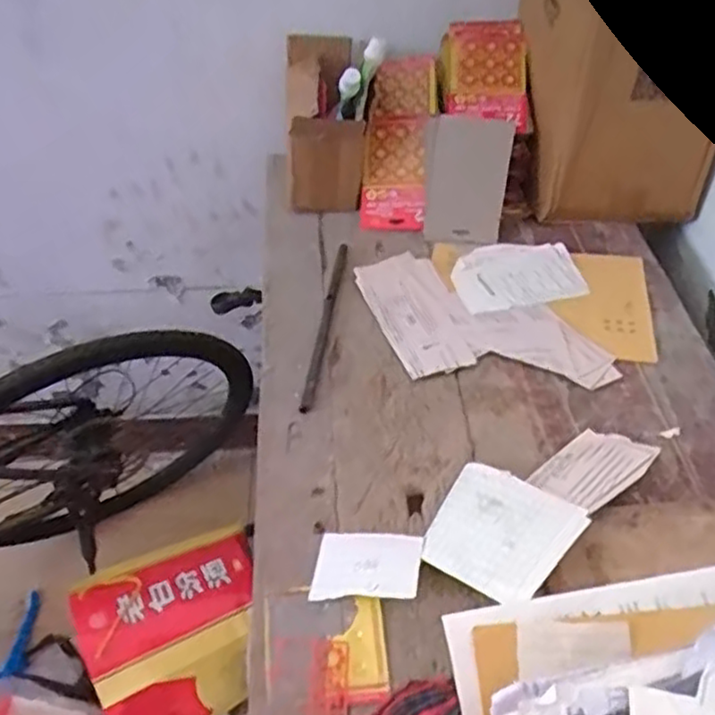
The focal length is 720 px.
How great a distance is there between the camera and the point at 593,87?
0.832m

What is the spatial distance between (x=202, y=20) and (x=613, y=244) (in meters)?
0.667

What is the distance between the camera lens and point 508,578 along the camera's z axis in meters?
0.563

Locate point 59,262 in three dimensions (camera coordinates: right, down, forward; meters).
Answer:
(-0.554, -0.177, 1.331)

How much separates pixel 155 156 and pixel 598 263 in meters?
0.705

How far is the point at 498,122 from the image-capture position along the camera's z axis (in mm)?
901

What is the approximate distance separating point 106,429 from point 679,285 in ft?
3.387

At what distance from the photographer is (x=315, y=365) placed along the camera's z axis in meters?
0.785

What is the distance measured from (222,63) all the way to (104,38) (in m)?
0.259

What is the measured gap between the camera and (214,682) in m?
1.227

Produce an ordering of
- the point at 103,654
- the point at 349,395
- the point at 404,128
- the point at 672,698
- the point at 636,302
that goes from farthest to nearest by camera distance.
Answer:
1. the point at 103,654
2. the point at 404,128
3. the point at 636,302
4. the point at 349,395
5. the point at 672,698

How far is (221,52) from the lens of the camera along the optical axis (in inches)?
43.68

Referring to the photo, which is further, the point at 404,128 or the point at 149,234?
the point at 149,234

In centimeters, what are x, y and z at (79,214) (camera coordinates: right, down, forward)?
(-47.3, -24.2, 121.7)

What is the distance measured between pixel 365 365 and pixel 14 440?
88.8 centimetres

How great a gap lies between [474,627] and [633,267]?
1.783 ft

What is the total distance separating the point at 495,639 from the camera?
50.6 centimetres

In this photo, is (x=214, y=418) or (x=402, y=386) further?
(x=214, y=418)

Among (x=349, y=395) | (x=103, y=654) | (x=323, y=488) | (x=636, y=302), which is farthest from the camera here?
(x=103, y=654)

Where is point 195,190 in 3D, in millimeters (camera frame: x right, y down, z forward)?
(-283, -291, 1248)

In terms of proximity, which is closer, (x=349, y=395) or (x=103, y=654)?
(x=349, y=395)

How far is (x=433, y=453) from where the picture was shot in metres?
0.709

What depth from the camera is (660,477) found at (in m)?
0.669
